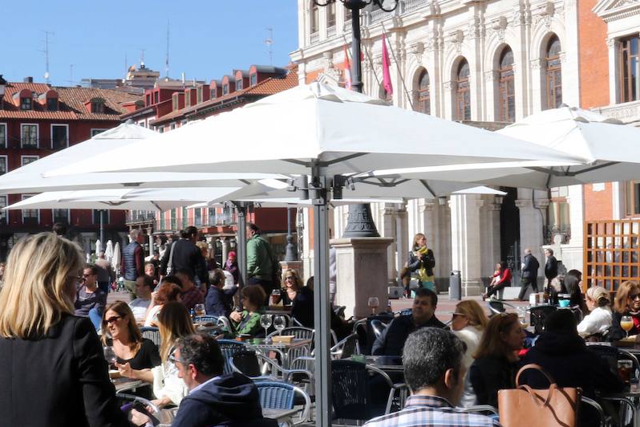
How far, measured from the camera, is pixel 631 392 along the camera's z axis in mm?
6662

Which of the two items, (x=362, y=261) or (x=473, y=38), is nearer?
(x=362, y=261)

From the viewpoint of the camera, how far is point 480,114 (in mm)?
37406

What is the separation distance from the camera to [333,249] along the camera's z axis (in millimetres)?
16555

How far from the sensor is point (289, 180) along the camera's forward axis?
31.1 ft

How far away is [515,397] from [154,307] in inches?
219

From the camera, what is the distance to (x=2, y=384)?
10.8 ft

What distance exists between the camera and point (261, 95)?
5919 centimetres

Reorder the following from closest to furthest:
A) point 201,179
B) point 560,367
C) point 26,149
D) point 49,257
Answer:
point 49,257 → point 560,367 → point 201,179 → point 26,149

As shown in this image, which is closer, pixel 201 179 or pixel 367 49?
pixel 201 179

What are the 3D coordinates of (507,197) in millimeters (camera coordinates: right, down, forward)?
(6070, -533, 38743)

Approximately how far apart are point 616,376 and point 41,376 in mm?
3835

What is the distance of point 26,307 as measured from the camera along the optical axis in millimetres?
3321

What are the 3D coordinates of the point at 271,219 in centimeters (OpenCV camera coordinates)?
(-247, 31, 6105)

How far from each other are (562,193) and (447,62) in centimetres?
678

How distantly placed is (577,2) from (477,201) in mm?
7196

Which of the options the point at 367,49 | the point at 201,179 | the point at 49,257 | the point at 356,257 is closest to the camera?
the point at 49,257

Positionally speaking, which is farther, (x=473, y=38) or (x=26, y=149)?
(x=26, y=149)

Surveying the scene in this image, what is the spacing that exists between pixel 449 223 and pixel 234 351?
31701 millimetres

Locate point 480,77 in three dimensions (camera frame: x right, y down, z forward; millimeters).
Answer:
(5003, -4249, 37461)

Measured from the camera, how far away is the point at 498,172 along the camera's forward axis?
8606 mm

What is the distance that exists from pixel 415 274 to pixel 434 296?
16.1 metres

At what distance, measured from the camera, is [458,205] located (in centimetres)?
3733
